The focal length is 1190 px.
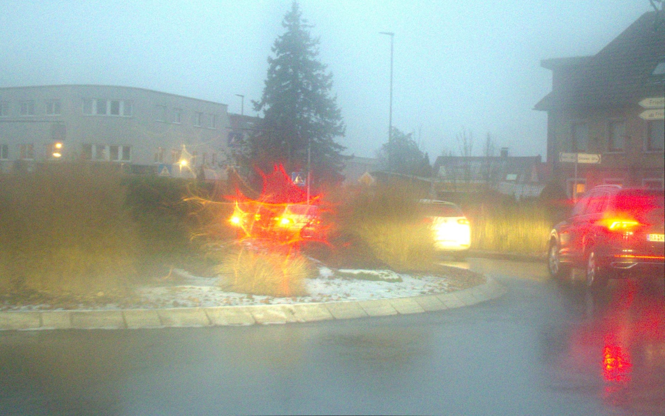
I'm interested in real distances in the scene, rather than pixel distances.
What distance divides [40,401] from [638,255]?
30.2 feet

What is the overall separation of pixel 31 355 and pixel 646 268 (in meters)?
9.26

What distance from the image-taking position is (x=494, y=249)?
3333 cm

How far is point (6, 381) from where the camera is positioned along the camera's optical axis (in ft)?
40.2

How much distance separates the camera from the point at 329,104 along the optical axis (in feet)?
259

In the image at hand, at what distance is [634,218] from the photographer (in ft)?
57.5

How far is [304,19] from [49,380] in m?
68.3

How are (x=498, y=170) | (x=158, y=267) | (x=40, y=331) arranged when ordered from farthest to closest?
(x=498, y=170), (x=158, y=267), (x=40, y=331)

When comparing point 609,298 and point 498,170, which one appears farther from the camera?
point 498,170

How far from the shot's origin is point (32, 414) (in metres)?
12.3

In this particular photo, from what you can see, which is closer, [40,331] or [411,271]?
[40,331]

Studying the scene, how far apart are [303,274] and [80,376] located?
9.00 ft

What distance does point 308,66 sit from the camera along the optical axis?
256ft

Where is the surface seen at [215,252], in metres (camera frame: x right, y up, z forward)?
(-1.44, -0.61, 14.88)

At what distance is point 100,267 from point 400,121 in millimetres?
39975

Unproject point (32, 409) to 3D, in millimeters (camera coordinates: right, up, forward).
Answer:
(-3082, -2113, 12277)

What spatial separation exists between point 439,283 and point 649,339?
11.9 feet

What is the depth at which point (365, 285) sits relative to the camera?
14682 millimetres

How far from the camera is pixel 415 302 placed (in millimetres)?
13791

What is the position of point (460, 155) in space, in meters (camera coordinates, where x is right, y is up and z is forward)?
(5.38, 2.00, 49.03)

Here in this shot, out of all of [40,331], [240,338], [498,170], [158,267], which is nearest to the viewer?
[40,331]

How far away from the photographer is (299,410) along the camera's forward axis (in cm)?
799
